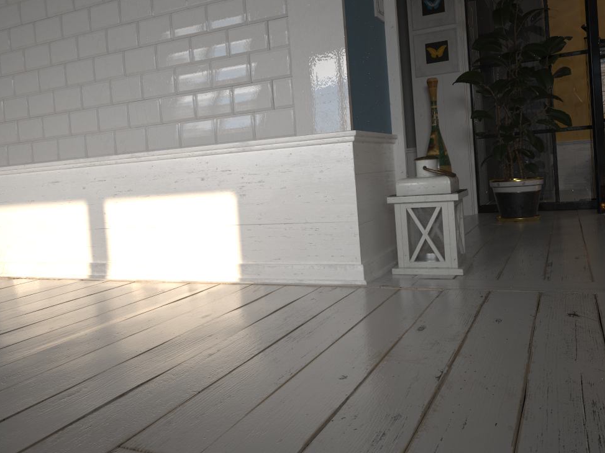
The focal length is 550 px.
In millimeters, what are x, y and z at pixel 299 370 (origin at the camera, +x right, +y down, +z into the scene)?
(-8, 327, 1277)

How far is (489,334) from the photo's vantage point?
4.71 feet

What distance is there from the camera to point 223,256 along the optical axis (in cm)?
242

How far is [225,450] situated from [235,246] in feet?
4.90

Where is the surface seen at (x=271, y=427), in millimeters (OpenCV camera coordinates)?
(-54, 356, 1003)

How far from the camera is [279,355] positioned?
1.40 meters

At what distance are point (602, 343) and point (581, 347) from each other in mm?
59

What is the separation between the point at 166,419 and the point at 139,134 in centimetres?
171

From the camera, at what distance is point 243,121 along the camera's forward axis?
7.45 ft

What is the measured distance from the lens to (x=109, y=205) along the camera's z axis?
2.68 m

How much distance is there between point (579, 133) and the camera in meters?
4.22

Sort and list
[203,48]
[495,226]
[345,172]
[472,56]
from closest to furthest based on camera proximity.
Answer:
[345,172] < [203,48] < [495,226] < [472,56]

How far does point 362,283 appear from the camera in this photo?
2.13 meters

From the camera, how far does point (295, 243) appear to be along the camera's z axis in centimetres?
226

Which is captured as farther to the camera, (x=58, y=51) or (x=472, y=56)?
(x=472, y=56)

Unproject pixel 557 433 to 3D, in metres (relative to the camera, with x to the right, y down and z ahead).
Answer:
(0.41, 0.33, 0.91)

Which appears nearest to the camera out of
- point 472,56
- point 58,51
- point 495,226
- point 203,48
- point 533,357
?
point 533,357

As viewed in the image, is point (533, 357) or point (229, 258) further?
point (229, 258)

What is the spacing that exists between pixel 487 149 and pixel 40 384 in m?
4.00

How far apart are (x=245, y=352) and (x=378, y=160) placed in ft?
4.03

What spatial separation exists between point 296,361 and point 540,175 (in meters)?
3.67

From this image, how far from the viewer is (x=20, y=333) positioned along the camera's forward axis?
1.80 meters

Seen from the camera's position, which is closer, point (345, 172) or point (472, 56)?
point (345, 172)
